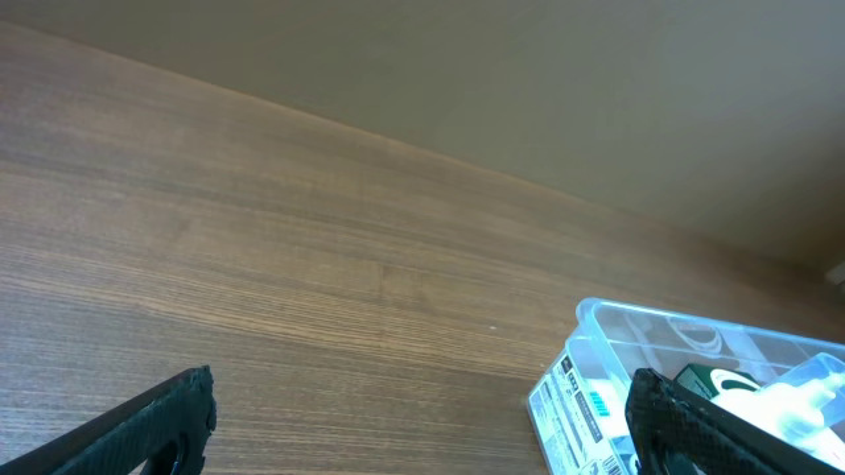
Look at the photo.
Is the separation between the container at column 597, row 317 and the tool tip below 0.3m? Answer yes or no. yes
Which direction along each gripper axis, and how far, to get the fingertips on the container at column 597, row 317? right: 0.113m, then down: 0.097m, then forward: 0.158m
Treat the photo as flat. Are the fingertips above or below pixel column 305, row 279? below
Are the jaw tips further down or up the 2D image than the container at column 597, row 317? down
